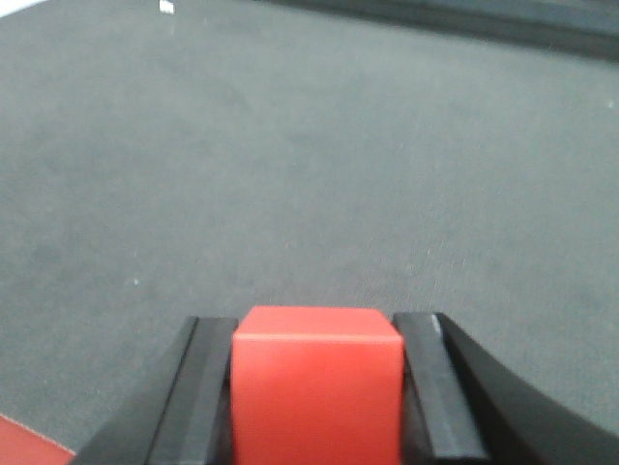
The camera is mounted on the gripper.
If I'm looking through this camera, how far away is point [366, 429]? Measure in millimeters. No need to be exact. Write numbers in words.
Ninety-eight millimetres.

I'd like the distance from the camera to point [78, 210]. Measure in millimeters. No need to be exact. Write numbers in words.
Four hundred ninety-seven millimetres.

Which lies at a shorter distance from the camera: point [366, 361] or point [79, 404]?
Point [366, 361].

